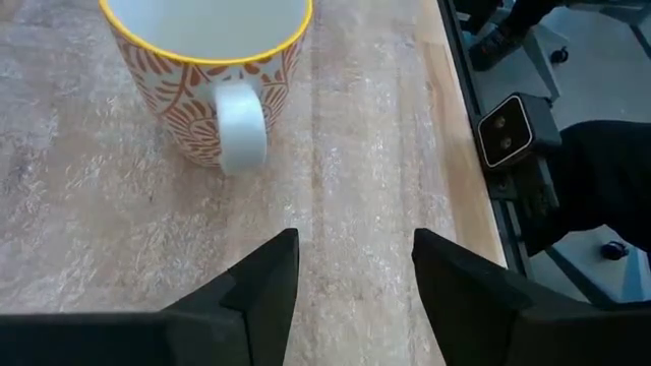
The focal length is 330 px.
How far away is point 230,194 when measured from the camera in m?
0.21

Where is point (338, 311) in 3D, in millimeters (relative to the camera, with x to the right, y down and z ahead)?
(6, 71, 191)

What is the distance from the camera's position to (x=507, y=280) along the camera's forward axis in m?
0.07

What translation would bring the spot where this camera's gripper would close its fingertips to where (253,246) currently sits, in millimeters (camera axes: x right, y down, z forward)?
(-55, 15, 87)

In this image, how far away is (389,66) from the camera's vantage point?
29.2cm

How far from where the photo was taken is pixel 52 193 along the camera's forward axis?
0.600ft

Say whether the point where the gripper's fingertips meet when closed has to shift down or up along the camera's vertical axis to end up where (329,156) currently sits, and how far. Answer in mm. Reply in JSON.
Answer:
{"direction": "up", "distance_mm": 42}

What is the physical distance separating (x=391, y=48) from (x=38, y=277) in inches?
11.93

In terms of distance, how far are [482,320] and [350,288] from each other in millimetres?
137

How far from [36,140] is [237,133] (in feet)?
0.52

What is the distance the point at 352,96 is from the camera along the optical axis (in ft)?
0.87

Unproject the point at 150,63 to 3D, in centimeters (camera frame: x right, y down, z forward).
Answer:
(-6.6, -4.7, 12.1)

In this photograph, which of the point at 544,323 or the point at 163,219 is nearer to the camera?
the point at 544,323

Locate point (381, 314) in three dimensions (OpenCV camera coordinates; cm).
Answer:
(3.2, 7.5, 19.6)

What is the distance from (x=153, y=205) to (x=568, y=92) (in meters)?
1.74

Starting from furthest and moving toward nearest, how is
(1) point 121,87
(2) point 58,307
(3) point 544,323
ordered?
(1) point 121,87 > (2) point 58,307 > (3) point 544,323

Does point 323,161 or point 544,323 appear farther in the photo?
point 323,161

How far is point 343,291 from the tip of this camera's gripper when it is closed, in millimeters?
97

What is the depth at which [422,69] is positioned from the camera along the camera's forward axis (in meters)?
0.30

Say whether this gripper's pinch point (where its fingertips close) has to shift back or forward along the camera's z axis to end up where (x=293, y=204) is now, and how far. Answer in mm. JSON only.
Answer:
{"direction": "forward", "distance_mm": 104}

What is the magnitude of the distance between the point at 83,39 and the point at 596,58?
2080 millimetres

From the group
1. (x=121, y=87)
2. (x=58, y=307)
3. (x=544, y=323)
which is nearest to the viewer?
(x=544, y=323)

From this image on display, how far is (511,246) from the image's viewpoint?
0.793 feet

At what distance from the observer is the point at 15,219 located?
17.3 cm

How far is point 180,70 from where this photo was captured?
4.72 inches

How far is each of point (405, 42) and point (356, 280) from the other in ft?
0.76

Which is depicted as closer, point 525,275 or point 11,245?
point 11,245
